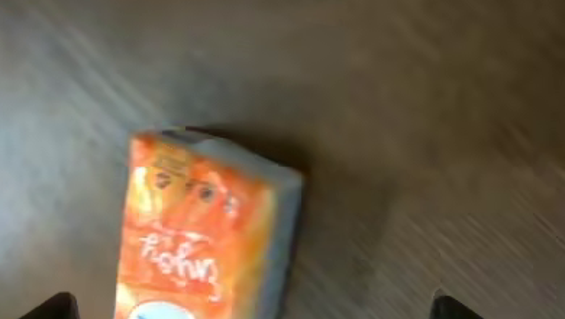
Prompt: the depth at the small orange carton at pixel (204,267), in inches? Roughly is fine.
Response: 5 in.

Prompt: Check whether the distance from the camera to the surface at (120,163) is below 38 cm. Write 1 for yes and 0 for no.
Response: 1

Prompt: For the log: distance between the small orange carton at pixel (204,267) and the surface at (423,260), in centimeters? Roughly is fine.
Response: ~6 cm

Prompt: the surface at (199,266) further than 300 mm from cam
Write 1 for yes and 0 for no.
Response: 0

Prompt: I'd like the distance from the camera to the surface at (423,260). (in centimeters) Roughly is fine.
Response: Maybe 13 cm.

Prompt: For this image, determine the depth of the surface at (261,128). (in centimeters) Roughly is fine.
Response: 15 cm, roughly.

